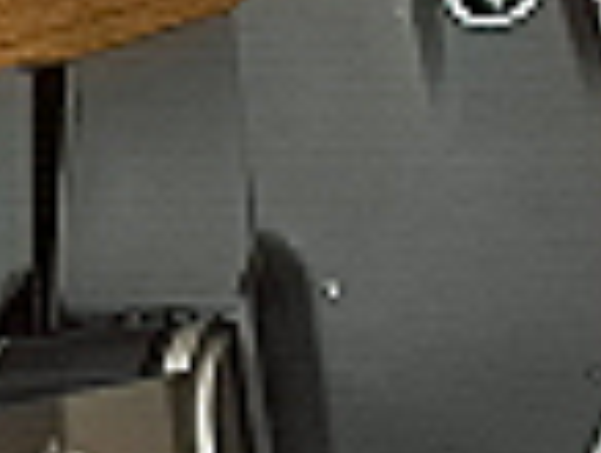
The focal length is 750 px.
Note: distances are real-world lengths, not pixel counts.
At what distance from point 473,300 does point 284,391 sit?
0.408 feet

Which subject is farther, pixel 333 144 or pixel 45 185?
pixel 45 185

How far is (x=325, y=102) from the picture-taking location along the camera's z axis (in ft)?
1.63

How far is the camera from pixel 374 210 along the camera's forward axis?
47.7 cm

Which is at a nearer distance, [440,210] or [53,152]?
[440,210]

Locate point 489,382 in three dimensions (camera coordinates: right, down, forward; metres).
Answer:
(0.103, 0.086, 0.448)

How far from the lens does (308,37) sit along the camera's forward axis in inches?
20.03

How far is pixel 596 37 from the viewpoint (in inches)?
17.92

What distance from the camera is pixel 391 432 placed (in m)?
0.46

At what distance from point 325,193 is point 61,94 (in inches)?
11.27

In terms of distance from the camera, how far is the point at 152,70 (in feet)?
2.03

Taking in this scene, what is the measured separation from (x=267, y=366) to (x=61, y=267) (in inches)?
8.57

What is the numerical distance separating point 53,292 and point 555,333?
36.5cm

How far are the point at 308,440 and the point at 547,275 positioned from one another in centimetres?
16.7

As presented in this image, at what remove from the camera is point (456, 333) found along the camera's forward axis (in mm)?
456

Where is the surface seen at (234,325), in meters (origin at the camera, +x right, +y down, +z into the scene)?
(-0.040, 0.059, 0.451)

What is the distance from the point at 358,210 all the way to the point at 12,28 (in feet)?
1.50

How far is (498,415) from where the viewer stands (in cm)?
44.4

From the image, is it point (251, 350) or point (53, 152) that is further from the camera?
point (53, 152)

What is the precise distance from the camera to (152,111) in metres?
0.60

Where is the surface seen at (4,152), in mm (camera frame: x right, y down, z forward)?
(-250, -62, 599)
